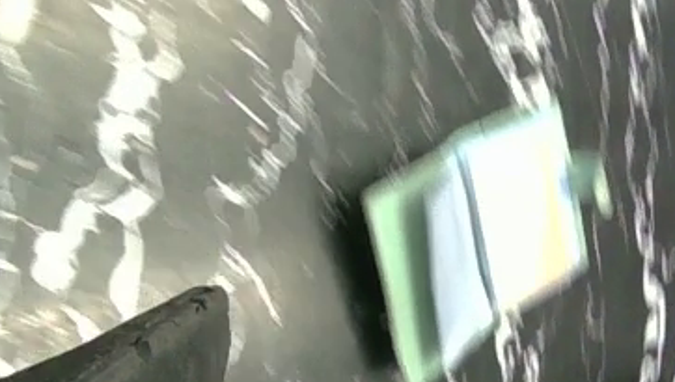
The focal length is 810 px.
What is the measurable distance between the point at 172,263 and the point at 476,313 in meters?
0.164

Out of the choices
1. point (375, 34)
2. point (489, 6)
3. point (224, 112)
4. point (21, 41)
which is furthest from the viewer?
point (489, 6)

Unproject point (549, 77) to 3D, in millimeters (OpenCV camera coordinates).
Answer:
(122, -66, 453)

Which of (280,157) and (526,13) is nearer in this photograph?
(280,157)

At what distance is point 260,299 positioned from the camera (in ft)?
1.214

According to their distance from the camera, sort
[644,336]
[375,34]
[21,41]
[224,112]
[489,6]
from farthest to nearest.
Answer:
[644,336] → [489,6] → [375,34] → [224,112] → [21,41]

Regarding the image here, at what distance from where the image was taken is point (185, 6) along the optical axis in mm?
342

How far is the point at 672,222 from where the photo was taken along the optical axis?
0.527 m

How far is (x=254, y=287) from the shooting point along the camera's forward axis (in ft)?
1.211

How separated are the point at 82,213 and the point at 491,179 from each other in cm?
19.9

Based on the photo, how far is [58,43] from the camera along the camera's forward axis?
0.319 metres

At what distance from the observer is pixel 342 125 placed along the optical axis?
1.263ft

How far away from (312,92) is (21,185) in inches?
4.95

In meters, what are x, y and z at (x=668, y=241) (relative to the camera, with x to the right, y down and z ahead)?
(0.229, 0.035, 0.528)

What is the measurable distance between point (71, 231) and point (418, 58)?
7.08 inches

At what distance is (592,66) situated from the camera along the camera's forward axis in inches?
18.50

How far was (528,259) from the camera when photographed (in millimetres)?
439

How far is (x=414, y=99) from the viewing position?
1.330 feet

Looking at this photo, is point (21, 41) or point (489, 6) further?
point (489, 6)

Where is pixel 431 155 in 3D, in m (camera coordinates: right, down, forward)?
(0.050, -0.018, 0.413)

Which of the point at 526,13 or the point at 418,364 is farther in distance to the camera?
the point at 526,13

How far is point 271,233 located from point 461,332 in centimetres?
11.7

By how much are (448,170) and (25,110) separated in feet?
0.624
